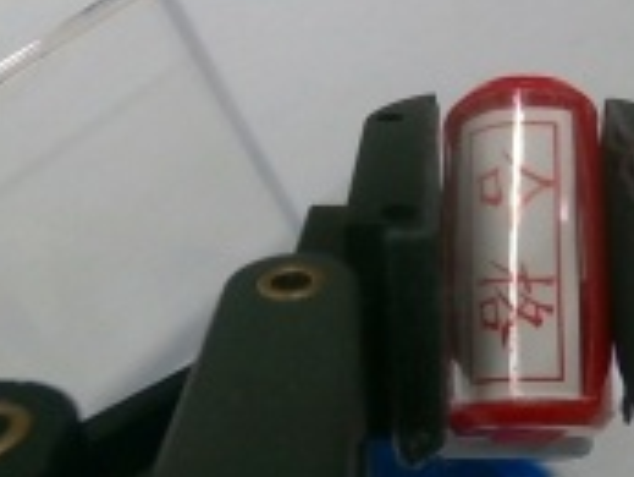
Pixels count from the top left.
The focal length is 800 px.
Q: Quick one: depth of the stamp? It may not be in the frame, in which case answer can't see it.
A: 10 centimetres
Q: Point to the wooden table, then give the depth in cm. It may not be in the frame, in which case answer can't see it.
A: can't see it
